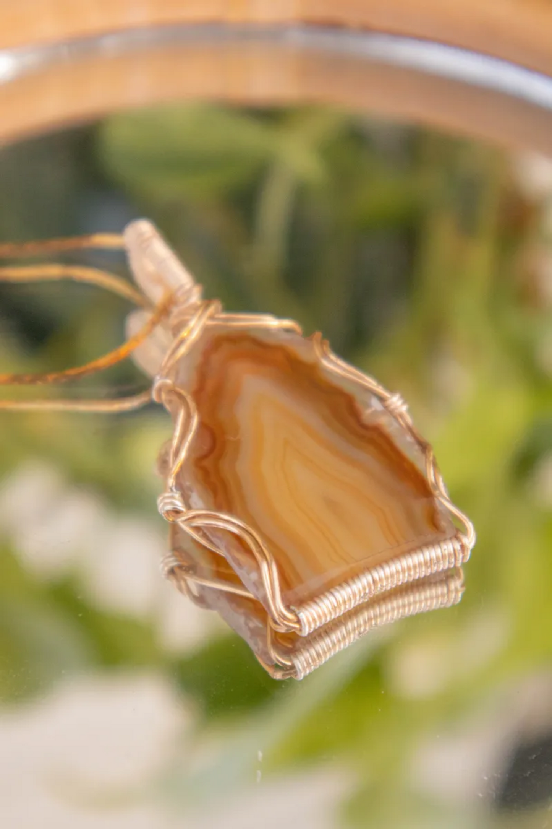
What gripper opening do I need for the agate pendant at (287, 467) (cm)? about 3.2 centimetres
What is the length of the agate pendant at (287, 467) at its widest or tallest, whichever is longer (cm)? about 5.3 centimetres
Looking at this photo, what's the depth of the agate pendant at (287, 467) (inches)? about 6.0 inches
